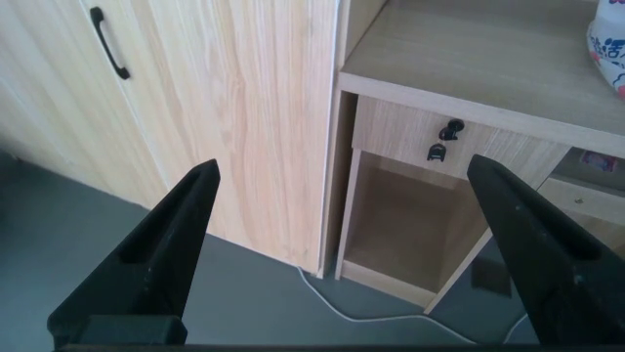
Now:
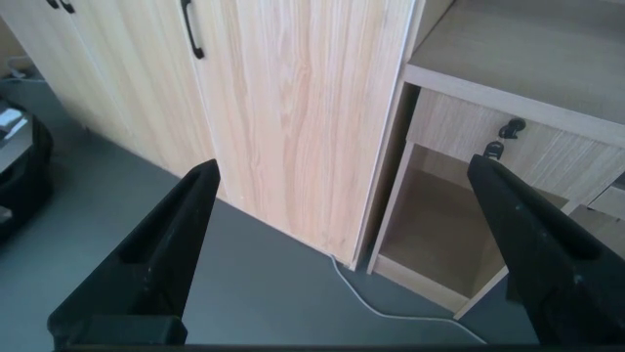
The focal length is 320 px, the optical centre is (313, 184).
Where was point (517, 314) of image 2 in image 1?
[483, 300]
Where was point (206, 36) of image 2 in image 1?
[128, 55]
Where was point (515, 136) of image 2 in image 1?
[455, 137]
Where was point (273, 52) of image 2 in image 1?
[202, 67]
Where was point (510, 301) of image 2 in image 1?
[476, 289]
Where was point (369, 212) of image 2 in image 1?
[327, 221]
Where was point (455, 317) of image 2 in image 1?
[425, 312]
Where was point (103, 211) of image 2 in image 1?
[45, 248]
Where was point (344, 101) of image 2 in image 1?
[283, 113]
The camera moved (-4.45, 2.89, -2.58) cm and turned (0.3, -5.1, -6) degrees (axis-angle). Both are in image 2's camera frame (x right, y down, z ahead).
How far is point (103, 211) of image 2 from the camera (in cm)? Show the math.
Same point in image 1: (45, 248)
Lens distortion: small
Corrected for the turn = (45, 248) rotated by (-0.3, 5.1, 6) degrees = (85, 220)
Shift in x = 85 - 103 = -18 px
Pixels from centre = 85 - 313 = -228 px
Depth = (focal length × move right - pixels from centre × move ahead) / shift = (320 × (-4.45) - (-228) × (-2.58)) / (-18) = (-1424 - 588.24) / (-18) = -2012.24 / (-18) = 111.8 cm
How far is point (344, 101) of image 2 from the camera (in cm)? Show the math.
Same point in image 1: (283, 113)
Lens distortion: small
Corrected for the turn = (283, 113) rotated by (-0.3, 5.1, 6) degrees = (319, 114)
Shift in x = 319 - 344 = -25 px
Pixels from centre = 319 - 313 = 6 px
Depth = (focal length × move right - pixels from centre × move ahead) / shift = (320 × (-4.45) - 6 × (-2.58)) / (-25) = (-1424 - (-15.48)) / (-25) = -1408.52 / (-25) = 56.3 cm
